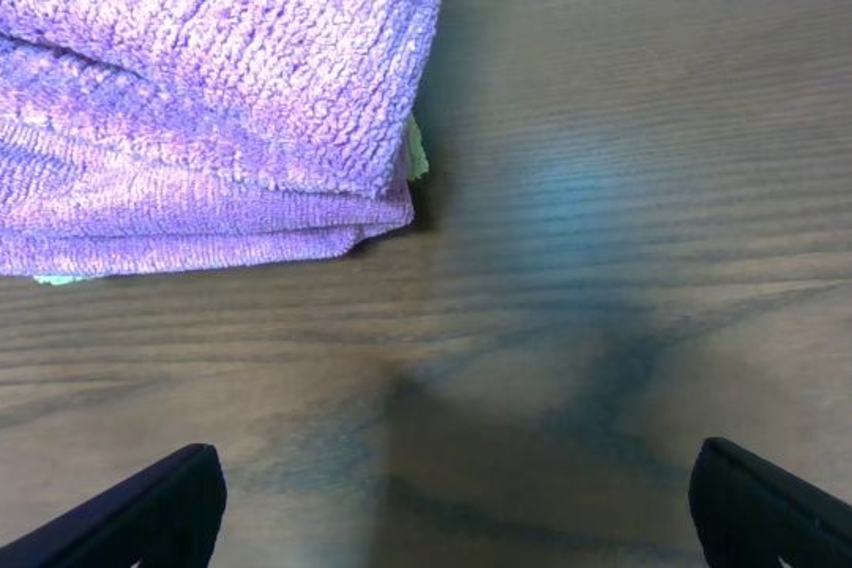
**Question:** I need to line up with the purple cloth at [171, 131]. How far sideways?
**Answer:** left by 7.7 centimeters

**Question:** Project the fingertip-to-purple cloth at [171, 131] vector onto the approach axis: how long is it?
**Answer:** about 7.8 centimeters

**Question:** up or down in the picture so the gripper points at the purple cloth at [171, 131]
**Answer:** up

